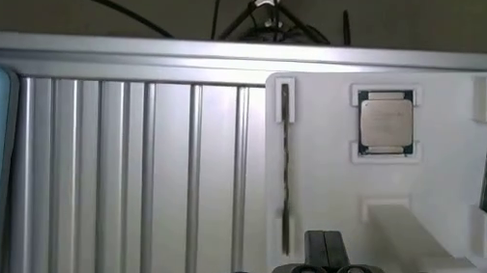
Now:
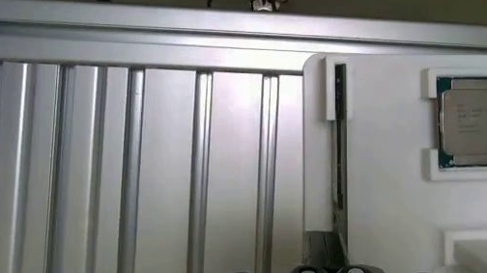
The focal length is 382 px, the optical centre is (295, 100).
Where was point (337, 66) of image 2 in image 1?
[284, 84]
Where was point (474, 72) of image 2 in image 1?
[387, 87]
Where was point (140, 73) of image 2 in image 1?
[152, 86]
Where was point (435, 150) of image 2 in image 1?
[355, 143]
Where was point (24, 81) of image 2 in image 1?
[75, 92]
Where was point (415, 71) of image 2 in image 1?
[345, 85]
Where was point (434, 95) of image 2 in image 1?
[356, 104]
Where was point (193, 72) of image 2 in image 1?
[188, 86]
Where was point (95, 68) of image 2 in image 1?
[121, 83]
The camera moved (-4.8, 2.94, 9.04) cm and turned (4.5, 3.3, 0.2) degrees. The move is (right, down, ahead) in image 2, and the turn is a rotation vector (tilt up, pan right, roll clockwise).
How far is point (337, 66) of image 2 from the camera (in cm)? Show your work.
In image 1: (284, 84)
Lens distortion: small
Corrected for the turn = (284, 84) rotated by (-4.5, -3.3, -0.2) degrees = (262, 114)
Parallax in x = 262 - 337 = -75 px
Pixels from centre = 262 - 295 = -33 px
Depth = (focal length * move right - pixels from centre * move ahead) / parallax = (382 * (-4.8) - (-33) * 9.04) / (-75) = (-1833.6 - (-298.32)) / (-75) = -1535.28 / (-75) = 20.5 cm
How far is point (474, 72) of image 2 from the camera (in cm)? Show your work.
In image 1: (387, 87)
Lens distortion: small
Corrected for the turn = (387, 87) rotated by (-4.5, -3.3, -0.2) degrees = (364, 117)
Parallax in x = 364 - 474 = -110 px
Pixels from centre = 364 - 295 = 69 px
Depth = (focal length * move right - pixels from centre * move ahead) / parallax = (382 * (-4.8) - 69 * 9.04) / (-110) = (-1833.6 - 623.76) / (-110) = -2457.36 / (-110) = 22.3 cm
